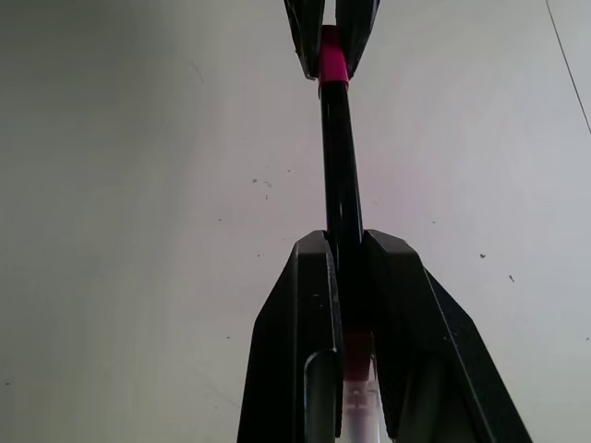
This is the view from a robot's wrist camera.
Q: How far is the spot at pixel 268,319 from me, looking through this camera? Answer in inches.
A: 2.6 inches
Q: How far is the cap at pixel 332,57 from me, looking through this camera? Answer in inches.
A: 4.5 inches
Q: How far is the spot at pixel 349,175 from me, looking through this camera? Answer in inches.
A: 3.8 inches
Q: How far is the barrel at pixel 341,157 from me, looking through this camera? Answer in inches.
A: 3.9 inches
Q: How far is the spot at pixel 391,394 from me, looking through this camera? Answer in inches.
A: 2.7 inches
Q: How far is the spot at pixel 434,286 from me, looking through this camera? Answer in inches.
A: 2.7 inches
